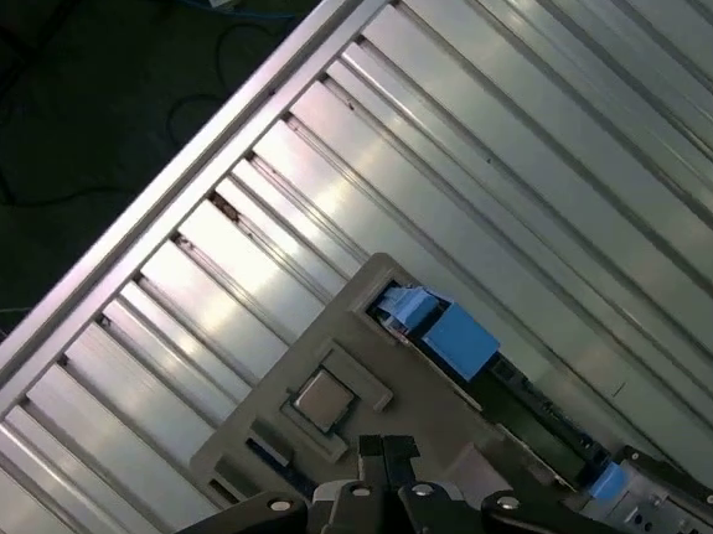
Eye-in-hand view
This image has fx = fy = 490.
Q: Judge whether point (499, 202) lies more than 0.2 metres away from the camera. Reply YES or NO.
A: YES.
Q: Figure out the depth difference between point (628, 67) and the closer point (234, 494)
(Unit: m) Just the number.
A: 0.054
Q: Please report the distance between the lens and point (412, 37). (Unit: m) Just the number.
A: 0.370
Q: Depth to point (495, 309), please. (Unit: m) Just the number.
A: 0.366
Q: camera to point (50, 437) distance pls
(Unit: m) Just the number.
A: 0.347
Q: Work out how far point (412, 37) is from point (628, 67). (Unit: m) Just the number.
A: 0.168
